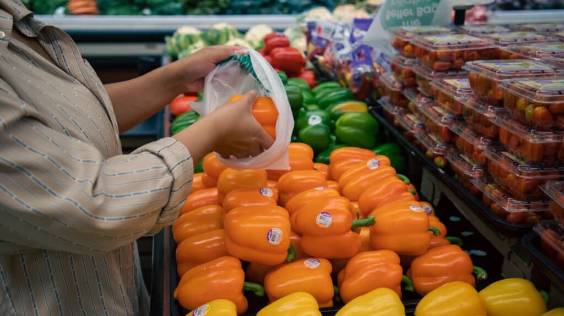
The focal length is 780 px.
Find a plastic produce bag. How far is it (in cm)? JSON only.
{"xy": [241, 84], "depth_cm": 136.8}
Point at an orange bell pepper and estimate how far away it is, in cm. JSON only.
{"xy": [215, 285], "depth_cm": 117.1}
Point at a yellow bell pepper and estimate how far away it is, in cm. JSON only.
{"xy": [215, 309], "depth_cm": 112.4}
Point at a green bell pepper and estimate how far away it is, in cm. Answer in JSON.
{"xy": [357, 129], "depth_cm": 168.6}
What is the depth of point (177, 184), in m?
1.030
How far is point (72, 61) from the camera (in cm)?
115.1
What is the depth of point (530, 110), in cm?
116.8
